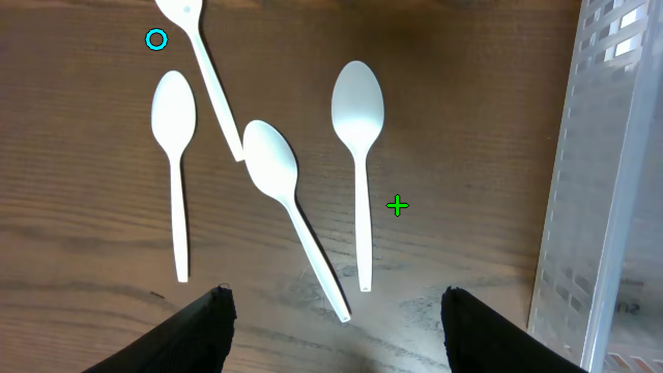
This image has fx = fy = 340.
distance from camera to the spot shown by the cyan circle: 25.8 centimetres
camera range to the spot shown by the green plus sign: 24.7 centimetres
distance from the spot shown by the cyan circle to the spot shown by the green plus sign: 22.4 centimetres
